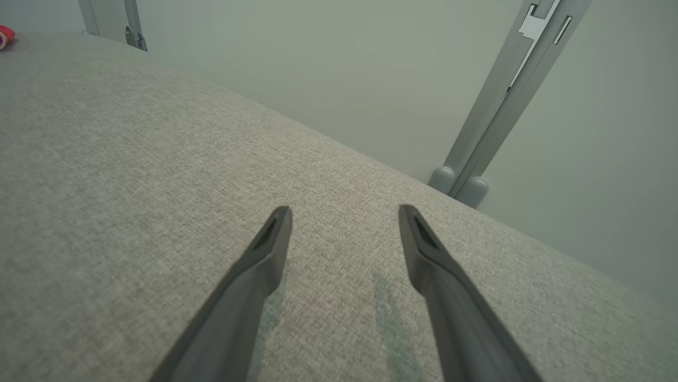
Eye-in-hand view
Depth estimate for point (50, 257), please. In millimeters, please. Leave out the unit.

95

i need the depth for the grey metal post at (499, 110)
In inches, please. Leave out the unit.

16

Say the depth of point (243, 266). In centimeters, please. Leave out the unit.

8

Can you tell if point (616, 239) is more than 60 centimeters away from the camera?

no

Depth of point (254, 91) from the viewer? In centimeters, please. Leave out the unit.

64

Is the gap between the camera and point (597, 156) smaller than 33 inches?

yes

